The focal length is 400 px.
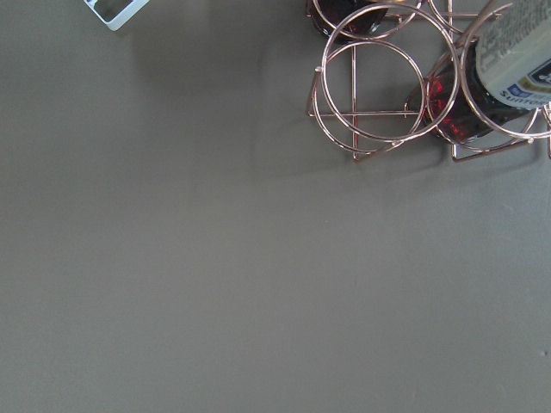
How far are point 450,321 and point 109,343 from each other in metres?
0.311

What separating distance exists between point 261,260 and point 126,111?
0.183 meters

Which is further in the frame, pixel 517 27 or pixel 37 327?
pixel 37 327

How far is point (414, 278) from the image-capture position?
0.366 metres

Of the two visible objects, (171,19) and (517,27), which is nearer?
(517,27)

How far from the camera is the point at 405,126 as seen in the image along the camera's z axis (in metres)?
0.366

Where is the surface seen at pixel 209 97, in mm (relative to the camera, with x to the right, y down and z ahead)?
(-60, -101, 365)

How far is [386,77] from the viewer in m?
0.366

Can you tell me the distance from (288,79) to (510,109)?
0.182 m

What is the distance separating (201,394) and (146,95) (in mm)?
276

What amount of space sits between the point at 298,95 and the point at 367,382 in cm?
26.9

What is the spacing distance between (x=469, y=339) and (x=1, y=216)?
441 millimetres

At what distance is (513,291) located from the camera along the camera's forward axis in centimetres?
36.7

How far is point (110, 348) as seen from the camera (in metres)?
0.363

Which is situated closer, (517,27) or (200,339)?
(517,27)

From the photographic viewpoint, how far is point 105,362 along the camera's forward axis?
0.363 meters

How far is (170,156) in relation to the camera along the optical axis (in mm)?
364

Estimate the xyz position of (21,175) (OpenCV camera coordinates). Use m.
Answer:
(-0.231, -0.031, 0.363)

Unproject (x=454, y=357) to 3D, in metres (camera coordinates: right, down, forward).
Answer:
(0.163, 0.136, 0.366)

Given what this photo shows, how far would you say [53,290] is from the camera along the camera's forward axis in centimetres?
36.3

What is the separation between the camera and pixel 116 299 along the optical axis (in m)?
0.363
